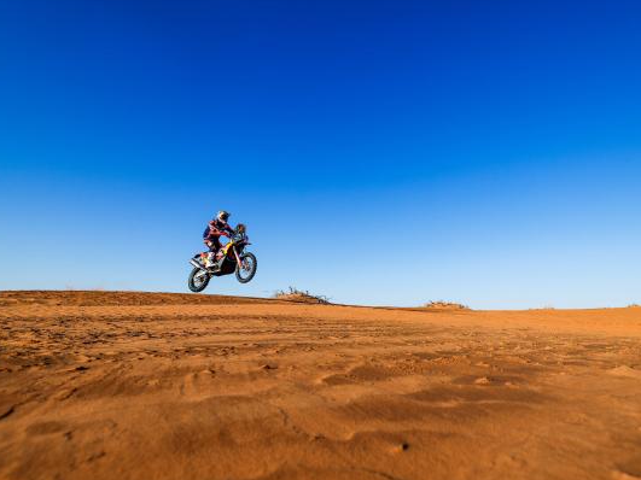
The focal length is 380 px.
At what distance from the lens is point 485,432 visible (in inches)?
67.0

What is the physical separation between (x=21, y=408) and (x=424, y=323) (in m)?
7.12

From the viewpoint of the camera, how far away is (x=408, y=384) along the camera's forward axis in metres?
2.58

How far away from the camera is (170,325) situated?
6.23 m

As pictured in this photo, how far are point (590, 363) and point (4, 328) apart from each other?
269 inches

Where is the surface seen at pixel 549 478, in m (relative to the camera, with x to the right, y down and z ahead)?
(0.79, 0.82, 1.26)

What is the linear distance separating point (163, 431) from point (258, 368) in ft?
4.15

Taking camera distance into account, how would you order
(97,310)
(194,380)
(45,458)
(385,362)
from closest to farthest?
1. (45,458)
2. (194,380)
3. (385,362)
4. (97,310)

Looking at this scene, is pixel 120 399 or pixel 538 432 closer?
pixel 538 432

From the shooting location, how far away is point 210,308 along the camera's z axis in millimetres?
9703

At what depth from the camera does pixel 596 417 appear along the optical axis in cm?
189

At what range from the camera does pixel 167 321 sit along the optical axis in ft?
22.3

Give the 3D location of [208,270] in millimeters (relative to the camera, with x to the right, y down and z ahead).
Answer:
(-4152, 1173, 14718)

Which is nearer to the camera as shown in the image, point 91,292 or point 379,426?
point 379,426

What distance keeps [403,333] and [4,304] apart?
866 centimetres

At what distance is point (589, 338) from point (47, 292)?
13.6 m

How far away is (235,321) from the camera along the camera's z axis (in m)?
6.98

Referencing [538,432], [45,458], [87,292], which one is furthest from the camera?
[87,292]

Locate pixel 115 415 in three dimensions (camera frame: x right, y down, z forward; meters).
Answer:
(-0.95, 0.82, 1.87)

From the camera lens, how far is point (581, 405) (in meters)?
2.10

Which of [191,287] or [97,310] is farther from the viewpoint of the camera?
[191,287]

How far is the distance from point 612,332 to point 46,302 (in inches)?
500

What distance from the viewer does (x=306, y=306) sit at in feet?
37.5
